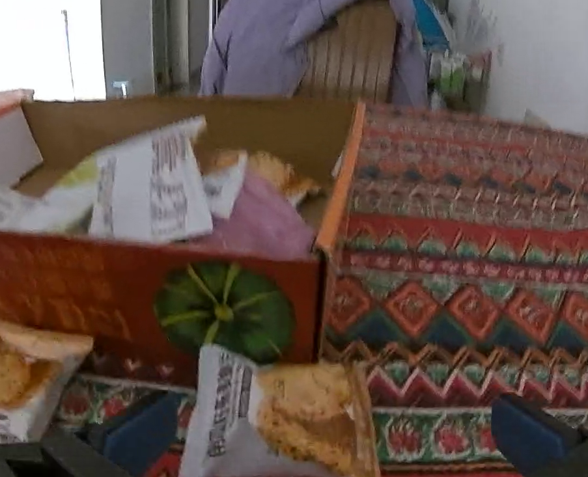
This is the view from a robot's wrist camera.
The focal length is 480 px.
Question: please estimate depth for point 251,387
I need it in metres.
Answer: roughly 0.172 m

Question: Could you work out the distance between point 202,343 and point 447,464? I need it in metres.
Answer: roughly 0.112 m

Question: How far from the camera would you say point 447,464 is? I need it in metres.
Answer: roughly 0.169 m

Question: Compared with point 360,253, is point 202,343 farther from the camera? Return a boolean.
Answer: false

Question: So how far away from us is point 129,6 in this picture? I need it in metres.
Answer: roughly 2.787 m

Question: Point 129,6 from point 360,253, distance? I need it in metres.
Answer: roughly 3.129 m

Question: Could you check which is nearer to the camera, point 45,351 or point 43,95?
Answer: point 45,351

